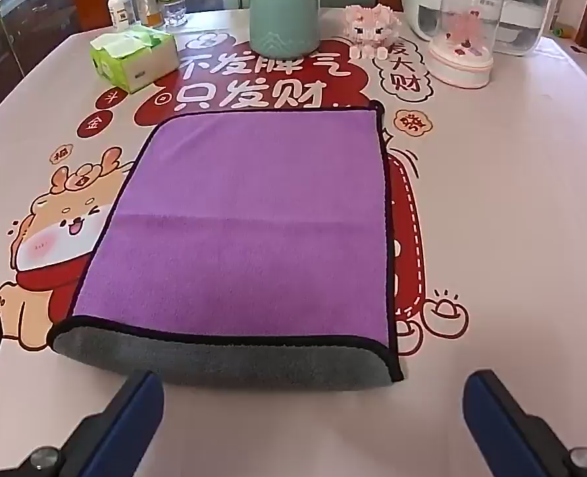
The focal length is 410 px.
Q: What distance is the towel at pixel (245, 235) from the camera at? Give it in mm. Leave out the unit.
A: 378
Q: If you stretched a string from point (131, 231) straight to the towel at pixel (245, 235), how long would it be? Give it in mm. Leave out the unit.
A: 120
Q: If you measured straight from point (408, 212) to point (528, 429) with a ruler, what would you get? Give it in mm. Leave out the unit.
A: 332
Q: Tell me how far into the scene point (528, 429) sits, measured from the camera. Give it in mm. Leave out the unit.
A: 75
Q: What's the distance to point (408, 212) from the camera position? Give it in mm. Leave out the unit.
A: 393
